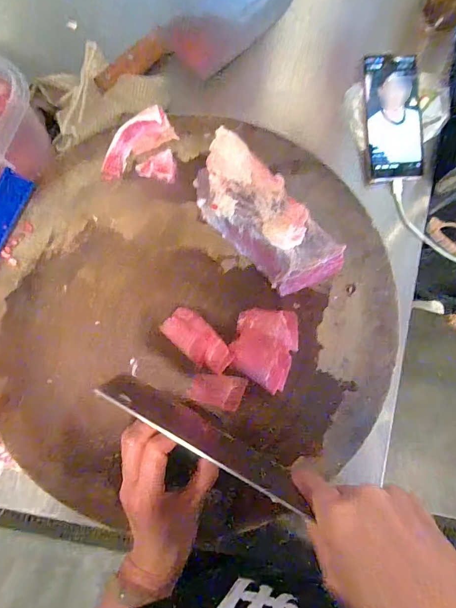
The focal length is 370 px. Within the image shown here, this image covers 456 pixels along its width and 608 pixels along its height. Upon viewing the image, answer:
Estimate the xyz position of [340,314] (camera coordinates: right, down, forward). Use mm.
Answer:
(121, 11, 396)

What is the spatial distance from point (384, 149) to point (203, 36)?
28.4 cm

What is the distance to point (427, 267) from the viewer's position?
789 millimetres

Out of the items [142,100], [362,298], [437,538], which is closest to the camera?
[437,538]

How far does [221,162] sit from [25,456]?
363 mm

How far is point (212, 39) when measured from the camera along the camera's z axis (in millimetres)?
501

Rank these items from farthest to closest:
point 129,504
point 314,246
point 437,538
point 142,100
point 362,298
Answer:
point 142,100
point 362,298
point 314,246
point 129,504
point 437,538

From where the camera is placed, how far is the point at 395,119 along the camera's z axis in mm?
489

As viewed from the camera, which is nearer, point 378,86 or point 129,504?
point 129,504

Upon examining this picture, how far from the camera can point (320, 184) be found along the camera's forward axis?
0.420 m

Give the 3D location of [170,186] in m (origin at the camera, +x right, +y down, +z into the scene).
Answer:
(-0.063, -0.129, 0.409)

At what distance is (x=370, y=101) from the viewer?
1.603 ft

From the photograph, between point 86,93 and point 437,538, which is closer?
point 437,538

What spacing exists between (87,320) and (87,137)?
0.213 m

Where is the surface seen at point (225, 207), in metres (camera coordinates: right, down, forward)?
(-0.002, -0.099, 0.384)

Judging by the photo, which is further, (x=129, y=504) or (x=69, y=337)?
(x=69, y=337)

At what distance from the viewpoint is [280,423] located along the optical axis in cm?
38.0

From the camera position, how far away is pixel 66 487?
1.245ft

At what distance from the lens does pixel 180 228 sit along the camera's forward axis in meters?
0.405

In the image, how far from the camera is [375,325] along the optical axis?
15.39 inches

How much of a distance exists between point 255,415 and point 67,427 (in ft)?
0.631

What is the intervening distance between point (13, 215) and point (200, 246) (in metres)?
0.200

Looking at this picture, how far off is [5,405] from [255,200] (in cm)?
32.9
